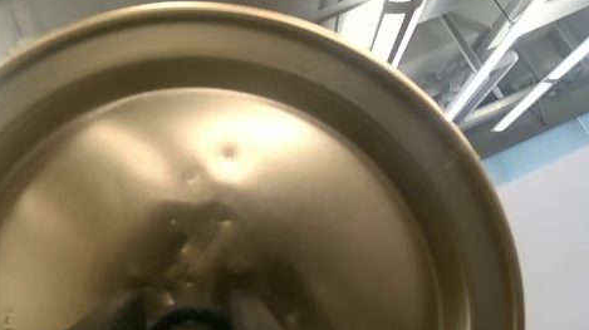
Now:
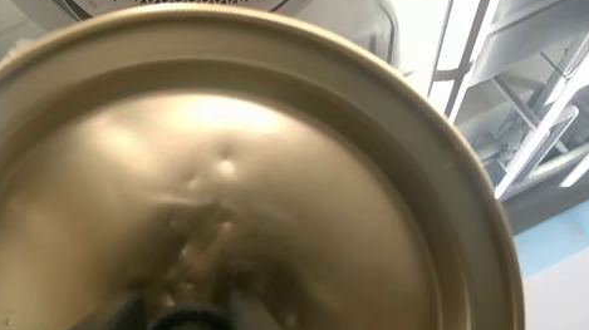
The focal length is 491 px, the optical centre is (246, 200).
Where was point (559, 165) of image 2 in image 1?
[494, 109]
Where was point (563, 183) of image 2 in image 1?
[495, 128]
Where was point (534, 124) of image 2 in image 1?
[476, 68]
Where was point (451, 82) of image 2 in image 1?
[401, 15]
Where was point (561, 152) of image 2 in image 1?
[497, 97]
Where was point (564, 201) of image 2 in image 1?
[494, 144]
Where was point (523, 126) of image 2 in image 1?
[465, 68]
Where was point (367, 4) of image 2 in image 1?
out of view
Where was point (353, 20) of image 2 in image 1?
out of view
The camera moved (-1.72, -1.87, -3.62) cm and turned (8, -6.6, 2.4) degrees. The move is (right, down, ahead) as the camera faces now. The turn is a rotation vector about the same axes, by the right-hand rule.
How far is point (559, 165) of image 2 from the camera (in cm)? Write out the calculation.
Same point in image 1: (494, 109)
Lens distortion: small
Without the rotation = (494, 109) rotated by (-8, 6.6, -2.4) degrees = (561, 163)
Shift in x = 561 - 559 = 2 px, too small to triangulate
Depth ≈ 523.9 cm
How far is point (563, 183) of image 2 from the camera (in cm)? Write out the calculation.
Same point in image 1: (495, 128)
Lens distortion: small
Without the rotation = (495, 128) rotated by (-8, 6.6, -2.4) degrees = (565, 182)
Shift in x = 565 - 563 = 2 px, too small to triangulate
Depth ≈ 533.2 cm
